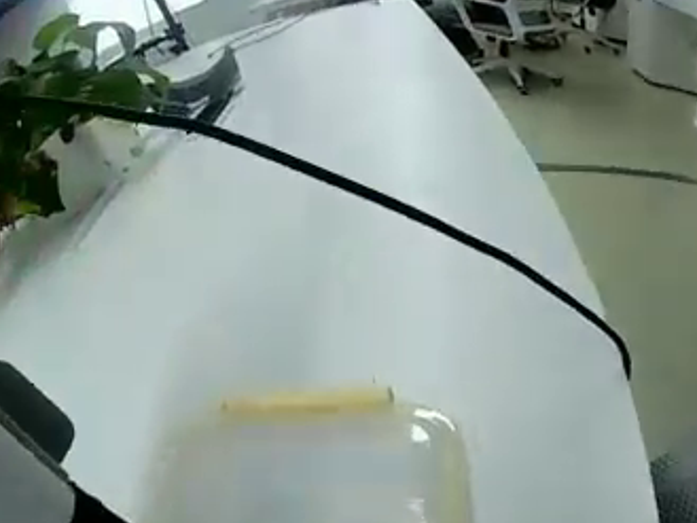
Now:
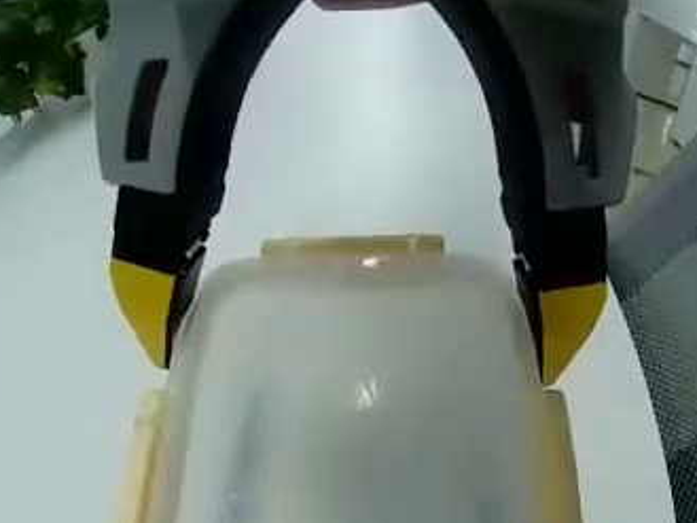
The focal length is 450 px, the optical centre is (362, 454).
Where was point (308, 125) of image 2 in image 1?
[288, 289]
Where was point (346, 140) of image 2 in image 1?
[333, 321]
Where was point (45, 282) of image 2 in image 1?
hidden
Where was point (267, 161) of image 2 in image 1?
[239, 369]
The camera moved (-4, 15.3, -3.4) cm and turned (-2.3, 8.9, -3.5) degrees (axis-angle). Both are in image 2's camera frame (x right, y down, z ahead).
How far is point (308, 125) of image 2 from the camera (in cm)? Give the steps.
In image 1: (288, 289)
Lens distortion: too large to triangulate
Depth ~ 30.5 cm
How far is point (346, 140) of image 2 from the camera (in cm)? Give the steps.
In image 1: (333, 321)
Lens distortion: too large to triangulate
Depth ~ 29.0 cm
